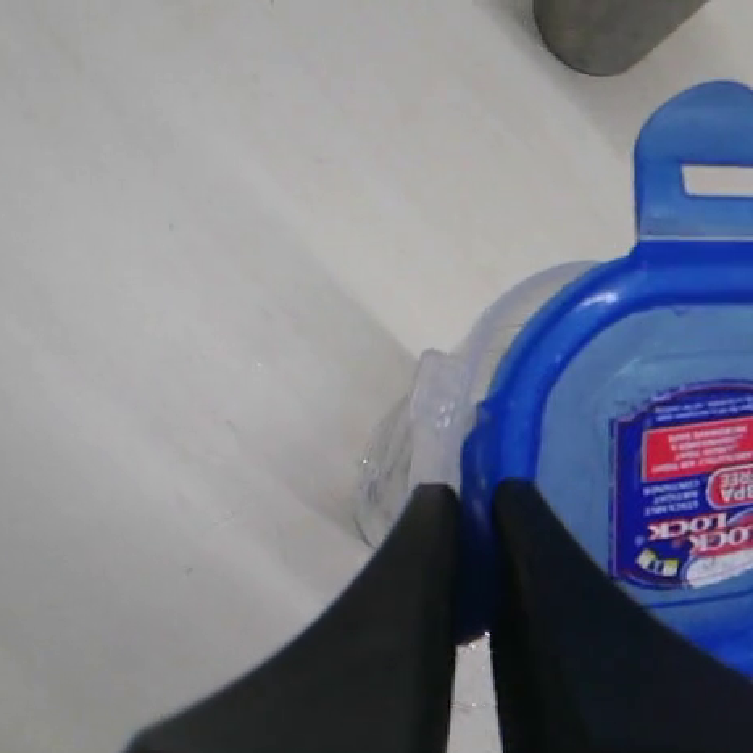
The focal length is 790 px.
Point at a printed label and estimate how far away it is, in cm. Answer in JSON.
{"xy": [698, 490], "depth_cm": 14.0}
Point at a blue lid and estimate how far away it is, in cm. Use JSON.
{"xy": [707, 407], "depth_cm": 13.7}
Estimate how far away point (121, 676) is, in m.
0.279
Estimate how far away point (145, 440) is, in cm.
29.5
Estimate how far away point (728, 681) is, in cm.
6.5
